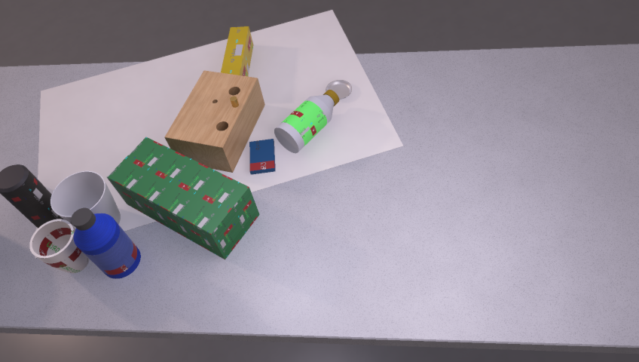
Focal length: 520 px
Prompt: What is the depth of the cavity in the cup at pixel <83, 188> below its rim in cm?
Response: Approximately 7.9 cm

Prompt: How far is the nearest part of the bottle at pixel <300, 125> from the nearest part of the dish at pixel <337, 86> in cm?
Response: Approximately 1.4 cm

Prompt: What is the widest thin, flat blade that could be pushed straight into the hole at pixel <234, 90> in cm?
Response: Approximately 2.2 cm

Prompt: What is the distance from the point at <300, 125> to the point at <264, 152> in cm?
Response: Approximately 8.5 cm

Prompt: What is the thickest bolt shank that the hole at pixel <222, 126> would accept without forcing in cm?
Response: Approximately 2.2 cm

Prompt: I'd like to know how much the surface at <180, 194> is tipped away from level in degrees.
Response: Approximately 0°

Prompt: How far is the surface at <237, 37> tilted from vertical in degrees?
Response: Approximately 90°

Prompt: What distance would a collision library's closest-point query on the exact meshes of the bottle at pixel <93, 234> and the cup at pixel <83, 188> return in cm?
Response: Approximately 1.8 cm

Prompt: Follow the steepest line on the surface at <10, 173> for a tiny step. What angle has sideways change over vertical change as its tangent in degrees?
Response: Approximately 90°

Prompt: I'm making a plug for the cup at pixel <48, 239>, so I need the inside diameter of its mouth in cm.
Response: Approximately 6.0 cm

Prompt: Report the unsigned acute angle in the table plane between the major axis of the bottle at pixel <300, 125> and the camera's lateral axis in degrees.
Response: Approximately 50°

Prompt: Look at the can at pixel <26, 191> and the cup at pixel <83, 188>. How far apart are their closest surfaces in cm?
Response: Approximately 1.8 cm

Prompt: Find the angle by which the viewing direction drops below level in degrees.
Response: Approximately 54°

